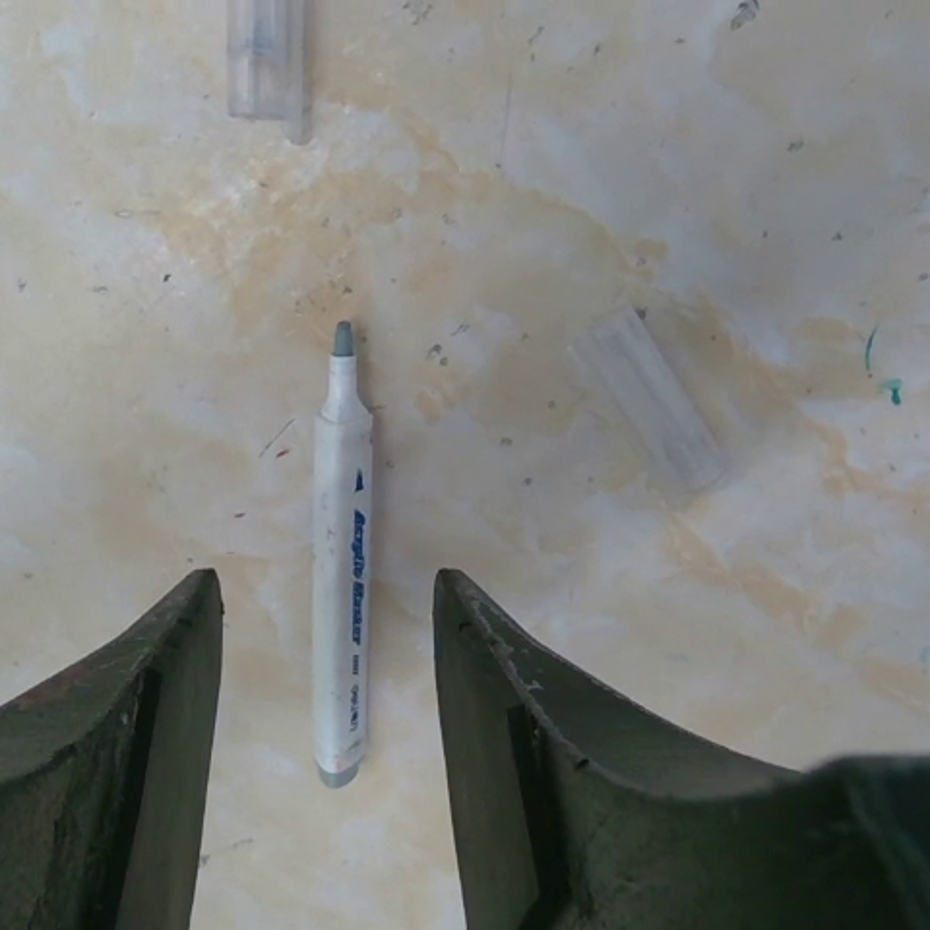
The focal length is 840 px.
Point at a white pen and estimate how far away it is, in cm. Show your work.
Position in the image: (341, 527)
Edges: (337, 785), (345, 322)
Apparent span = √((345 - 337)² + (785 - 322)²) = 463 px
True span ≈ 11.0 cm
Depth = focal length × true span / apparent span = 840 × 11.0 / 463 = 20.0 cm
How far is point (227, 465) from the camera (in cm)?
19.2
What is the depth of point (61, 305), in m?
0.186
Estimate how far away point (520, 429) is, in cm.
18.0
